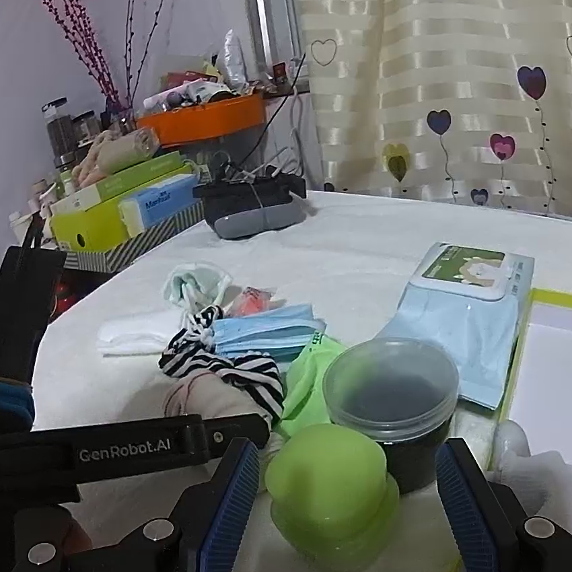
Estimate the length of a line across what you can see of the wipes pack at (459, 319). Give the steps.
Real span: about 7.6 cm
Edges: (398, 304), (516, 334)
Span in the image = sqrt((516 - 398)^2 + (334 - 304)^2) = 122 px
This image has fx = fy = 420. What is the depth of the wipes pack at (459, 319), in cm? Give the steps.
Distance = focal length * real span / span in the image = 420 * 7.6 / 122 = 26.2 cm
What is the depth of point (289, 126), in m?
0.867
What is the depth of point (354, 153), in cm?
70.6
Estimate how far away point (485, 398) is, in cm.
22.7
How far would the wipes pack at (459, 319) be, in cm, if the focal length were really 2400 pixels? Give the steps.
Distance = focal length * real span / span in the image = 2400 * 7.6 / 122 = 149.5 cm
